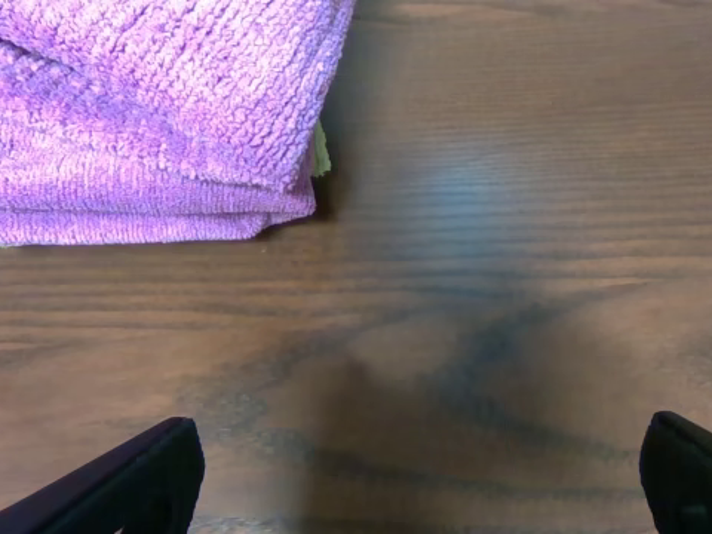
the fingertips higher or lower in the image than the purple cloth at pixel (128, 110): lower
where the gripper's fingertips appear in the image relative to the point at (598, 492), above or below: above
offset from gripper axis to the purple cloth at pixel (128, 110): left: 9.2 centimeters / up: 5.0 centimeters
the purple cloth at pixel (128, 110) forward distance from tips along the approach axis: 9.1 centimeters
